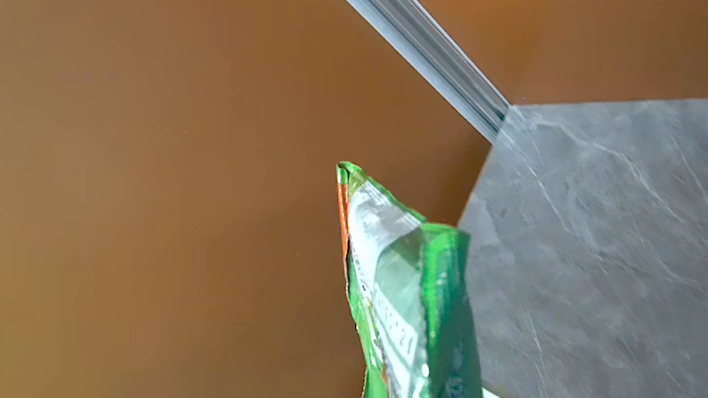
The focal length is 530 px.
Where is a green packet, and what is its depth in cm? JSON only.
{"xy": [427, 318], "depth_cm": 9.3}
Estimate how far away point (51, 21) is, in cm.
44.6
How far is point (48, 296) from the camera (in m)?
0.459
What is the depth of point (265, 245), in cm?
57.5
